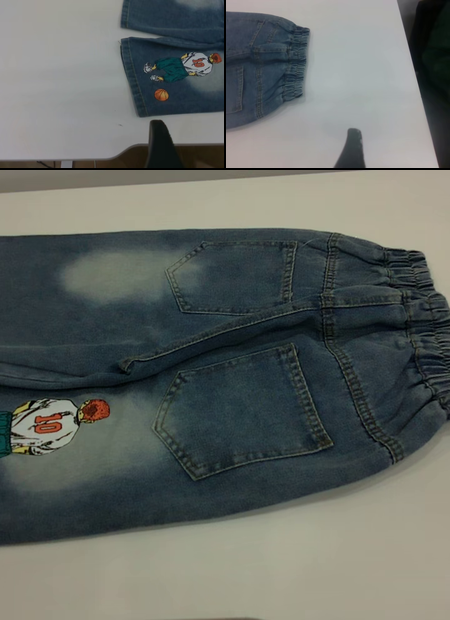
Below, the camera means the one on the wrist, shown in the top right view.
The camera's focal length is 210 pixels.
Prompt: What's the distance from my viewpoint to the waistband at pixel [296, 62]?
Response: 20.5 inches

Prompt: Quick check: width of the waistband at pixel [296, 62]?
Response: 1.6 inches

